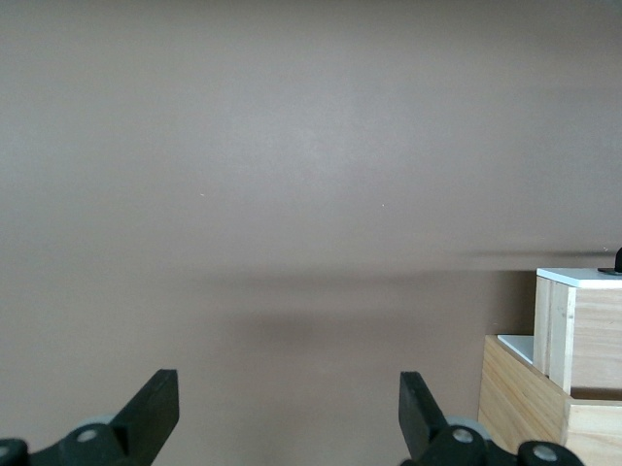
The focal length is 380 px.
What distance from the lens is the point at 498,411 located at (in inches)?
21.83

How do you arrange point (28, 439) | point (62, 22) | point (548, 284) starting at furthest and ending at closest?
point (28, 439) > point (62, 22) > point (548, 284)

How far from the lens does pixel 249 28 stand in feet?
1.800

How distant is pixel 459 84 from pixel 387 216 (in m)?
0.222

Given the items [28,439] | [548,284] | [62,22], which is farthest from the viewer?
[28,439]

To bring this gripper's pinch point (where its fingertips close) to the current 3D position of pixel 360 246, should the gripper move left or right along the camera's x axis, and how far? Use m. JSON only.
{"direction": "right", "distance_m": 0.082}

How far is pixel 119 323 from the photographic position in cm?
60.1

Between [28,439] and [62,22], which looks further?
[28,439]

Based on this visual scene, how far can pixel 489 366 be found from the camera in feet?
1.933

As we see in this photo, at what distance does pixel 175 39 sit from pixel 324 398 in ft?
1.975

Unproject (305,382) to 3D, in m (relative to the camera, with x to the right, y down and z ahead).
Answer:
(-0.014, 0.236, 0.611)

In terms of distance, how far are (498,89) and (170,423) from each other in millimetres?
606

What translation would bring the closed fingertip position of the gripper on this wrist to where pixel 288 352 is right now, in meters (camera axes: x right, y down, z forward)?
(-0.031, 0.124, 0.441)

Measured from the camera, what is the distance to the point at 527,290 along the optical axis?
0.594 metres

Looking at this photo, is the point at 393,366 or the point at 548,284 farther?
the point at 393,366

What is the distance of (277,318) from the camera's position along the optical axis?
0.599 m

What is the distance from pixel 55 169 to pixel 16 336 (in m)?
0.280

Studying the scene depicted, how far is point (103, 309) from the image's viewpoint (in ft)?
1.963

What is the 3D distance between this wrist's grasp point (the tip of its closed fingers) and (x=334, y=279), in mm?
430

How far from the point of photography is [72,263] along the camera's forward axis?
0.589 m

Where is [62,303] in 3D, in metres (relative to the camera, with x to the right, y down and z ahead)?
(-0.402, 0.106, 0.597)

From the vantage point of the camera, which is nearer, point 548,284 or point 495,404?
point 548,284

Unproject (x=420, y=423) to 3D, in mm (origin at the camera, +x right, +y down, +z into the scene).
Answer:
(34, 59, 118)

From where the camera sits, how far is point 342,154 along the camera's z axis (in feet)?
1.869

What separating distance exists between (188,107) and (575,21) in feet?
1.918

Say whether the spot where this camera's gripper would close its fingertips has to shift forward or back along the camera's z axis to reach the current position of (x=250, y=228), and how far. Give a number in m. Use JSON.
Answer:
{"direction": "forward", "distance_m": 0.419}

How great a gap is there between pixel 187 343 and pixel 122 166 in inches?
11.58
